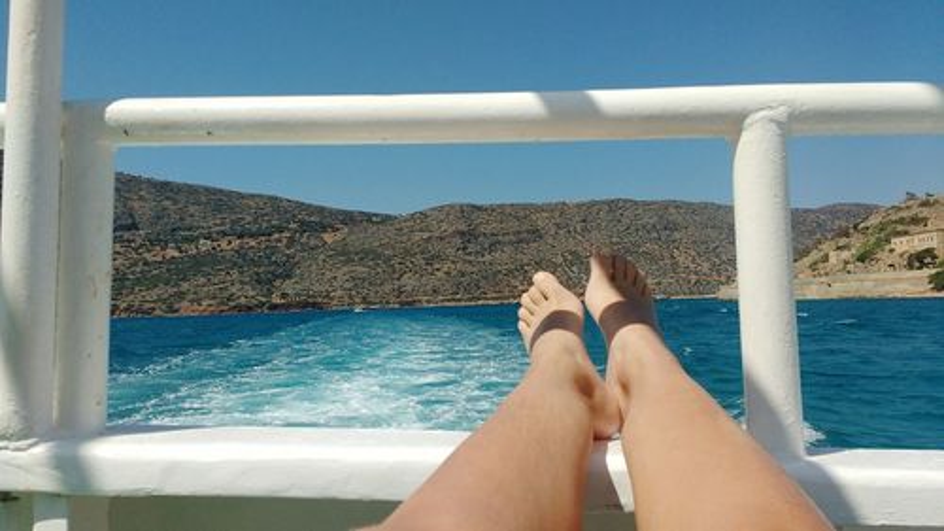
The vertical railing post at pixel (769, 282) has a width of 6.9 cm.
At its longest, the vertical railing post at pixel (769, 282) measures roughly 45.0 cm.
Relative to the camera, the vertical railing post at pixel (769, 282) sits at a depth of 116.5 cm.
